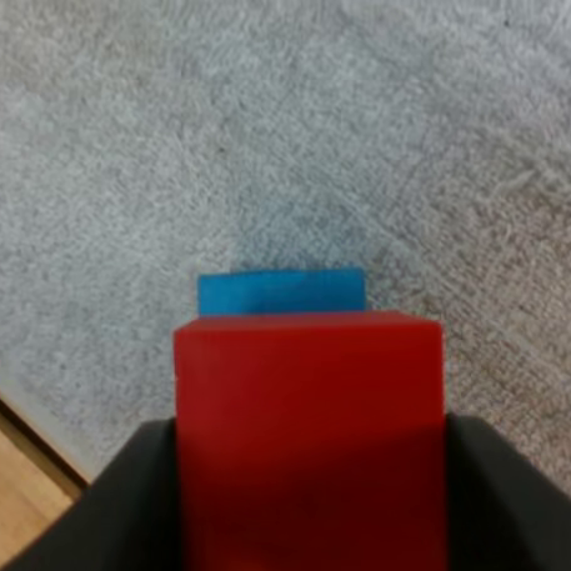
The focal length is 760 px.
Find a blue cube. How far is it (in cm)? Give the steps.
Location: (280, 292)
Endpoints: (197, 294), (367, 288)
Size in the image = √((367 - 197)² + (294 - 288)²) = 170 px
Real size ≈ 4.1 cm
Depth = focal length × real size / size in the image = 760 × 4.1 / 170 = 18.3 cm
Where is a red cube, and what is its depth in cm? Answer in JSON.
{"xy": [309, 437], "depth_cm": 11.5}
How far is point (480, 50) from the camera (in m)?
0.204
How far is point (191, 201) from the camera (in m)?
0.222
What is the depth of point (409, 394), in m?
0.116
